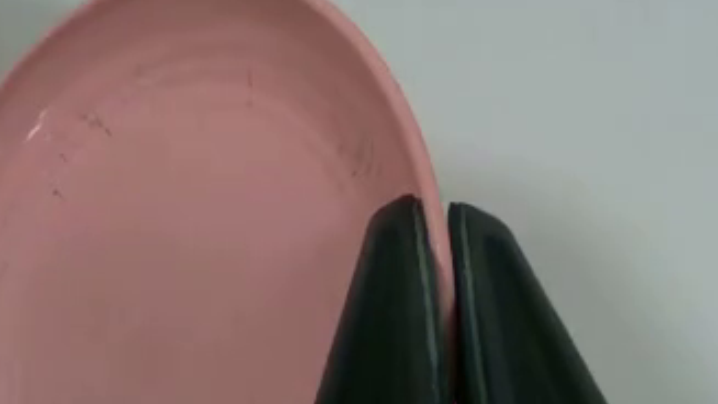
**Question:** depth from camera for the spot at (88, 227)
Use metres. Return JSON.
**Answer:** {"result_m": 0.179}

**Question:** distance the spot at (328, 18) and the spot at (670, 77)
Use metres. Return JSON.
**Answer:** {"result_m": 0.207}

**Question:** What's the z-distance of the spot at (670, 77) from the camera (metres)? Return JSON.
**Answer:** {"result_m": 0.292}

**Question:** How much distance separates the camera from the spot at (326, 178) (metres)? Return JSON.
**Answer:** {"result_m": 0.143}

